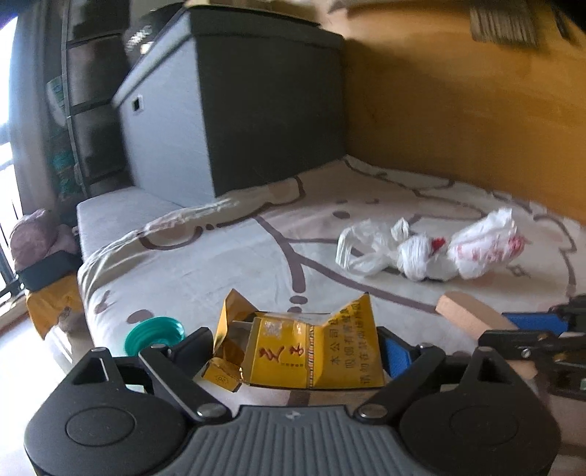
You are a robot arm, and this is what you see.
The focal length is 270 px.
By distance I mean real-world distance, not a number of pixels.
### The spot at pixel (73, 352) and the spot at pixel (205, 313): distance? Roughly is fine.
about 46 inches

### Which one is closer up, the spot at pixel (455, 345) or the patterned bed sheet located at (220, 264)?
the spot at pixel (455, 345)

### For this image, determine the depth of the green round lid. Roughly is fine.
about 7 inches

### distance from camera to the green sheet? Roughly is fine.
not in frame

### If I drew a straight line from the spot at pixel (425, 272) to the flattened yellow carton located at (311, 352), how long would it be? Roughly is fine.
about 6 inches

### Tell me the distance from the viewpoint to the spot at pixel (499, 156). Roughly is fine.
about 15 inches

